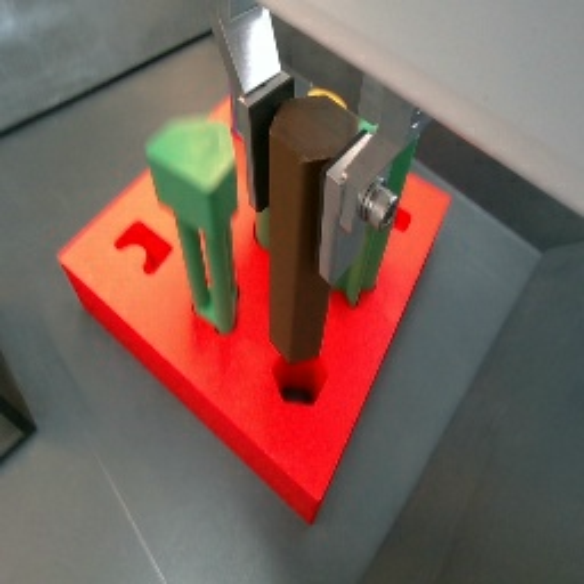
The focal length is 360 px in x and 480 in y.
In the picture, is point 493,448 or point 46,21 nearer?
point 493,448

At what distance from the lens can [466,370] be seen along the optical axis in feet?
0.956

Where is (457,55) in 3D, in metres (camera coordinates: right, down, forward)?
(0.030, -0.031, 0.062)

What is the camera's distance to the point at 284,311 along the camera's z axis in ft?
0.582

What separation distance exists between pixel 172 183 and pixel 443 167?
328 mm

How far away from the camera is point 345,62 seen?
0.441 metres

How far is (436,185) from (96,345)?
0.360 metres

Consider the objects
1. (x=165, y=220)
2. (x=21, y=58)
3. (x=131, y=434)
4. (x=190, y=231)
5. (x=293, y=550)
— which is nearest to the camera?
(x=190, y=231)

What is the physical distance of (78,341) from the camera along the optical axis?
290mm

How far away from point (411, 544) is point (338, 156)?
0.606ft

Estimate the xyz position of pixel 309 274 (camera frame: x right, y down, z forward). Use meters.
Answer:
(0.011, -0.006, 0.160)

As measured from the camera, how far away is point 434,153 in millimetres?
396

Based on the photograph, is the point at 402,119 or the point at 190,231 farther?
the point at 190,231

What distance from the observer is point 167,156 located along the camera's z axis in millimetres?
166

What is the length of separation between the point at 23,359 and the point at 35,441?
0.057 metres

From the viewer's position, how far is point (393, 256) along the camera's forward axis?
279mm

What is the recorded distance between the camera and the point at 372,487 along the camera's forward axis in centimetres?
24.7

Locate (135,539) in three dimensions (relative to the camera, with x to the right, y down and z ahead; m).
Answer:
(-0.096, 0.119, 0.227)

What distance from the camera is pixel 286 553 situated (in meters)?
0.226

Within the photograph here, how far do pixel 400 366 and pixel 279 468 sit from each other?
0.132 meters

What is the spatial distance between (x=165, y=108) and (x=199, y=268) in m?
0.293

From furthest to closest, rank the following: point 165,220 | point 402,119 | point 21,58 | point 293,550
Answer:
point 21,58
point 165,220
point 293,550
point 402,119

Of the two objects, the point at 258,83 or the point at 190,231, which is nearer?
the point at 258,83
